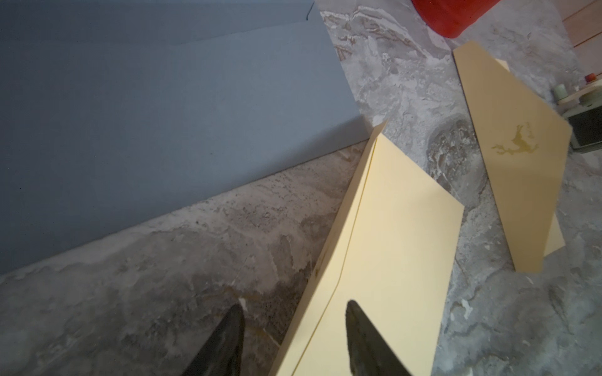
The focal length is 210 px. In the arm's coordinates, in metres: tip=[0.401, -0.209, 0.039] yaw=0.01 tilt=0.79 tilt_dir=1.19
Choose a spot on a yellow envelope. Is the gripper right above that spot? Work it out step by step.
Yellow envelope: pixel (385, 261)
Going straight down, the gripper lands at: (280, 300)
Error right in the picture ~ 0.075 m
Error up in the picture ~ 0.017 m
Picture right, in the arm's axes = (cos(yaw), sin(yaw)) = (cos(0.01), sin(0.01)) = (1.000, 0.010)
Picture up, in the arm's axes = (-sin(yaw), cos(yaw)) = (-0.010, 1.000)
Move = error right * picture right + error up * picture up = 0.075 * (1.000, 0.010) + 0.017 * (-0.010, 1.000) = (0.075, 0.018) m
Goal = tip + move = (0.401, -0.209) + (0.075, 0.018) = (0.476, -0.191) m
Length of the move = sqrt(0.075**2 + 0.018**2) = 0.077 m
Lined up (within 0.02 m)? 0.077 >= 0.02, so no
